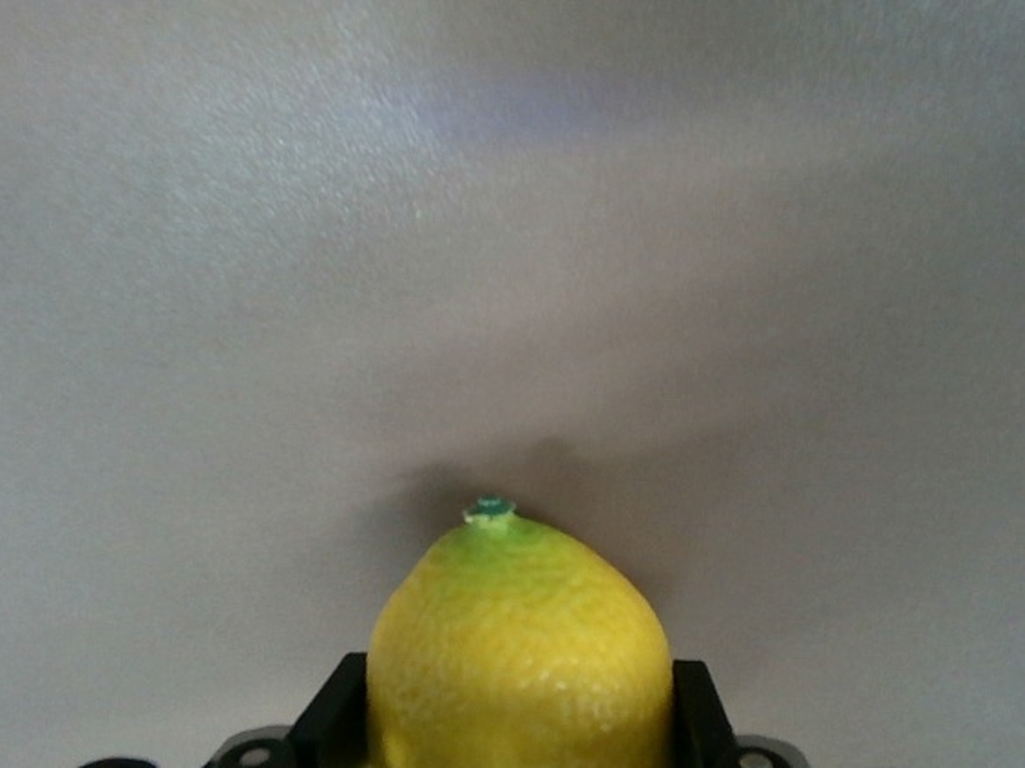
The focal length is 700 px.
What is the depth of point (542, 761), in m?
0.117
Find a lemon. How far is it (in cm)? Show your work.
Position in the image: (520, 660)
Endpoints: (368, 683), (670, 683)
Size in pixels = 670 - 368 = 302 px
Physical size ~ 5.7 cm
Depth = focal length * physical size / size in pixels = 700 * 5.7 / 302 = 13.2 cm
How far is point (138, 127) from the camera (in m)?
0.110
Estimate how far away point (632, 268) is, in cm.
11.8
